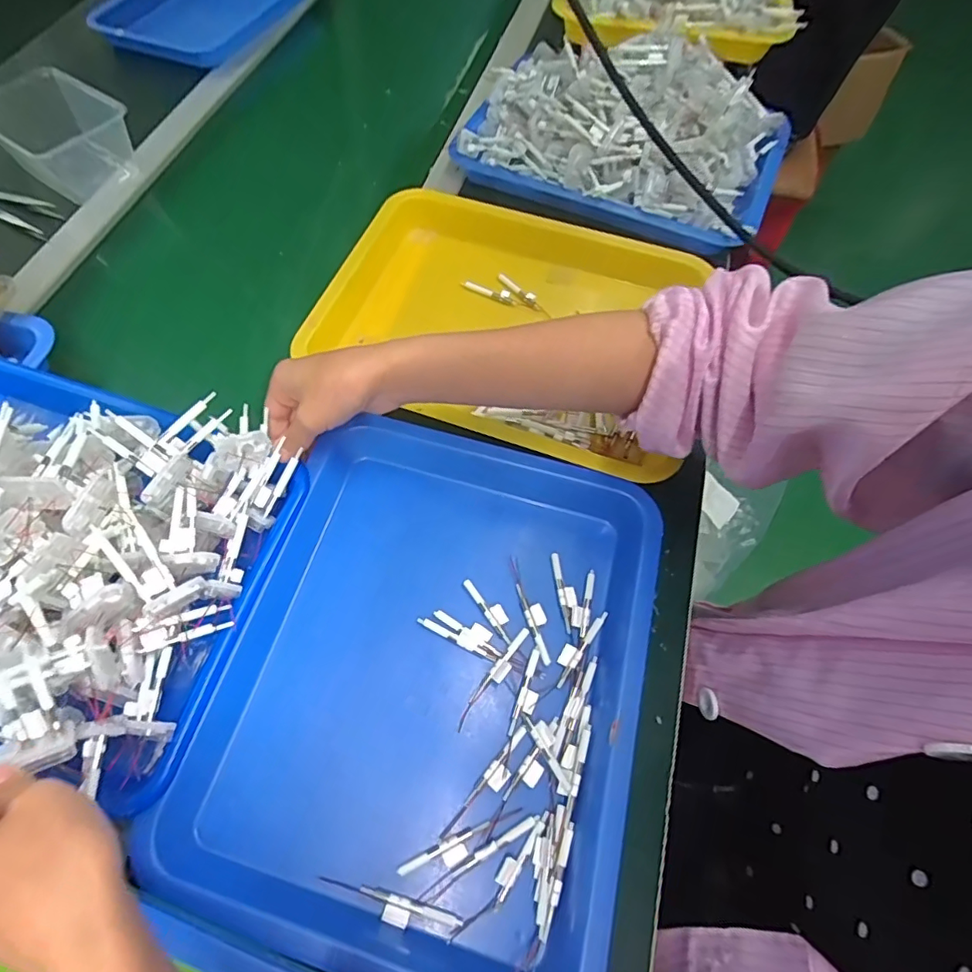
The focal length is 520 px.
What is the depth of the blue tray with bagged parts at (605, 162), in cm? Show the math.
Edge pixels: (495, 85), (777, 175)
Physical size ≈ 31.0 cm
Apparent size = √((777 - 495)² + (175 - 85)²) = 296 px
Depth = focal length × physical size / apparent size = 520 × 31.0 / 296 = 54.5 cm
